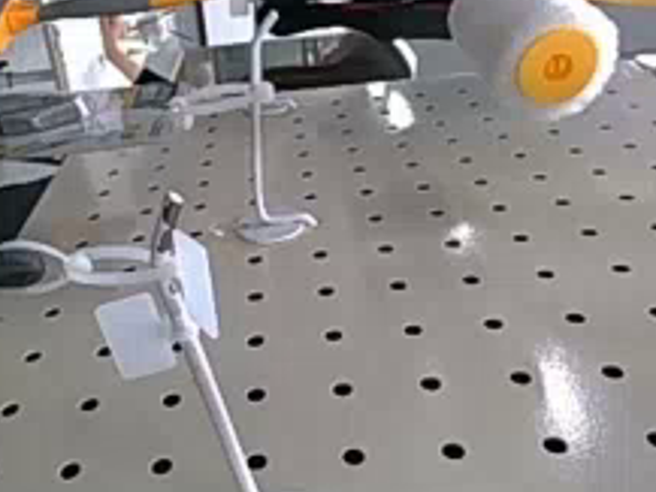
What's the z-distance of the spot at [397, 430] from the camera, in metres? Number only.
0.206
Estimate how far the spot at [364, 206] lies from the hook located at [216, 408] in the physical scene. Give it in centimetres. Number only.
20.1
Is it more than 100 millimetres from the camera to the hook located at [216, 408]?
Yes
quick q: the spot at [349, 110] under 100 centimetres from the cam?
Yes
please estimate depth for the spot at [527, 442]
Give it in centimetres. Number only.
20.2
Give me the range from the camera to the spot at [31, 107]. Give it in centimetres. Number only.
27.4
